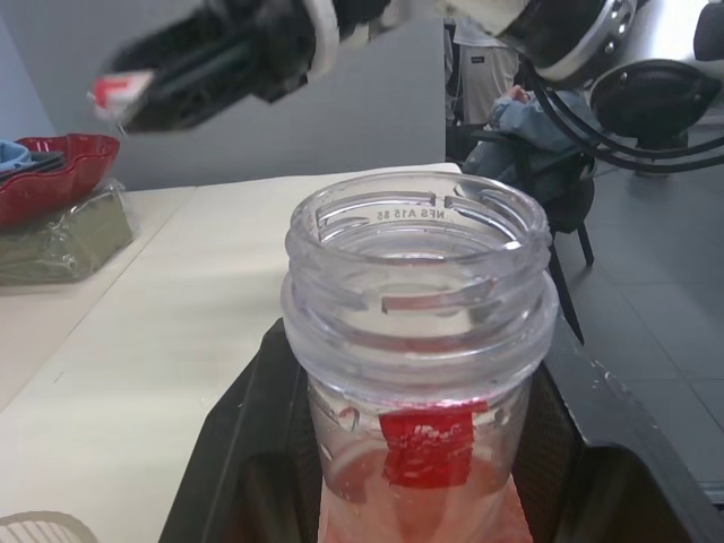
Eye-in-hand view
Operator: What is the depth value of point [68, 261] (millimetres)?
Robot: Its depth is about 431 mm.
Operator: depth check: point [612, 18] vs point [244, 388], which is farther
Robot: Point [612, 18] is further away.
Operator: How far away does point [74, 259] sit from the point where this was shot (millimetres)?
Robot: It's about 436 mm away.
Operator: How far from the camera would you say point [586, 57] is (millimetres)?
Robot: Around 250 mm.
Operator: How far from the camera would you say point [268, 413] is (millimetres)?
Robot: Maybe 61 mm.
Operator: the depth at point [498, 234] (millimetres)?
Robot: Somewhere near 71 mm.
